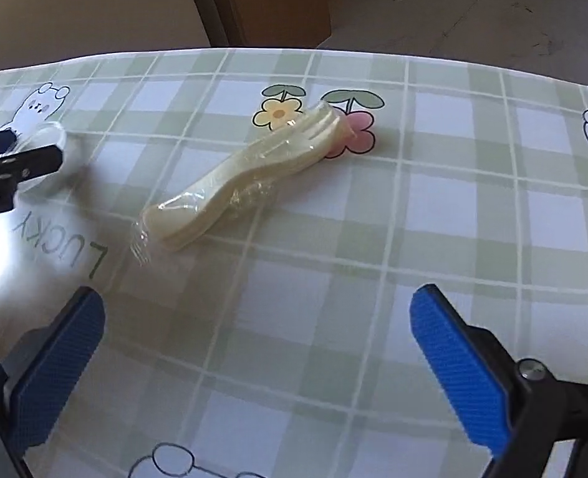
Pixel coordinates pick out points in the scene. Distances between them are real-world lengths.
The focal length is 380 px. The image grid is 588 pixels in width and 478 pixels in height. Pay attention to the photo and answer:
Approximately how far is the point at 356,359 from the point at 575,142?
178 mm

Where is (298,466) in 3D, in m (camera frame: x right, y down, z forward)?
(0.004, 0.093, 0.136)

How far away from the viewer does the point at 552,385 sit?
0.068 m

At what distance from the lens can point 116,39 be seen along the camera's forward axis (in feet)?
1.989

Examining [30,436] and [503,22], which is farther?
[503,22]

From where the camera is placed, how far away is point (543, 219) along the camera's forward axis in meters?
0.165

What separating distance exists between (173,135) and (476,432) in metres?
0.223

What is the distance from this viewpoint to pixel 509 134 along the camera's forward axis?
19.0cm

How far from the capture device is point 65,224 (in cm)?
20.8

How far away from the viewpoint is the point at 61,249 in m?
0.200

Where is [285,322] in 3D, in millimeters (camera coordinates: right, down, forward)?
(-3, 37, 165)

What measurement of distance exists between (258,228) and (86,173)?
0.425ft

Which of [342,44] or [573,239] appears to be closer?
[573,239]

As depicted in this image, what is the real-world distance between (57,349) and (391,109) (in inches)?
7.96

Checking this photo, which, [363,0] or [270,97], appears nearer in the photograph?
[270,97]

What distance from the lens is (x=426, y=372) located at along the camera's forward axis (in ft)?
0.480

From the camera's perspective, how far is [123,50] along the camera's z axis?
63.6cm

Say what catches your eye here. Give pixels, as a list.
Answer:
- clear wrapper (246, 176)
